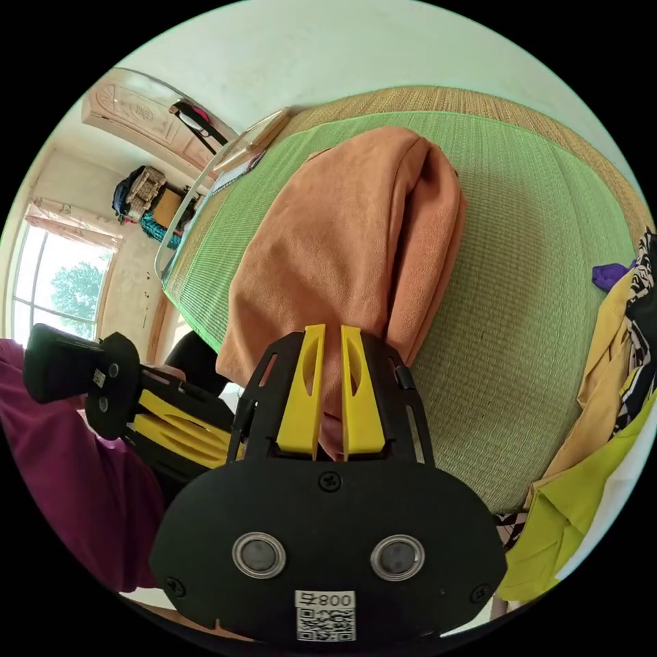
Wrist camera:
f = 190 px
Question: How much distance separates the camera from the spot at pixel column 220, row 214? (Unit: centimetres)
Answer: Around 59.3 cm.

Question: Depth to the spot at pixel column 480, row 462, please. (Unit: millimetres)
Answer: About 148 mm from the camera.

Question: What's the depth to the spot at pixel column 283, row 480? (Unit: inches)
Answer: It's 1.8 in away.

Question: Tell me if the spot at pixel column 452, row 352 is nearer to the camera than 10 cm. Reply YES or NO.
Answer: NO

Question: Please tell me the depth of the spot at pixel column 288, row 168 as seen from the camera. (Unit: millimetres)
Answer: 439 mm.

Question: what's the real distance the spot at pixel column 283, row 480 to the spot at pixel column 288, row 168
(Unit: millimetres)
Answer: Just about 676 mm.

